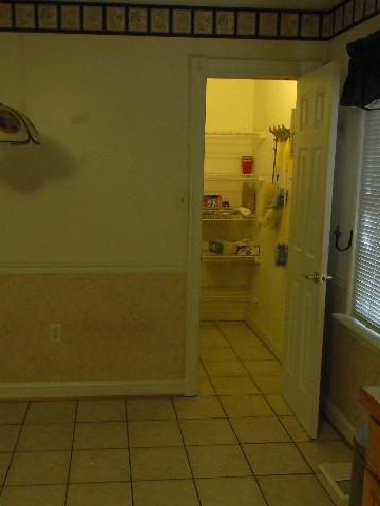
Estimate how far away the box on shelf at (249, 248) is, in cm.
485.9
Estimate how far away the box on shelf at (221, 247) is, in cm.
489.1
